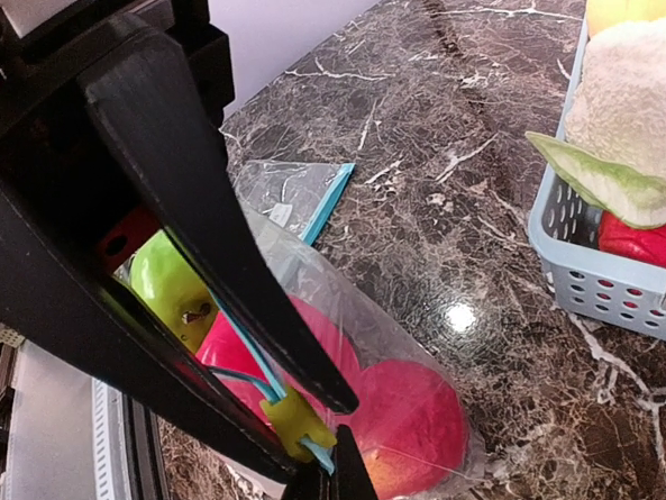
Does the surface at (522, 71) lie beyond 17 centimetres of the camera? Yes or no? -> Yes
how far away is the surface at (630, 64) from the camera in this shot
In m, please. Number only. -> 0.101
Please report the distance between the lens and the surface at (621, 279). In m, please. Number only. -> 0.115
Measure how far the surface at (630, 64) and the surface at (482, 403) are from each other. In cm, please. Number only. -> 18.4
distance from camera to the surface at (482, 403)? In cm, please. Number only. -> 19.6
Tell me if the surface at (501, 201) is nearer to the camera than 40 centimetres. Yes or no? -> Yes
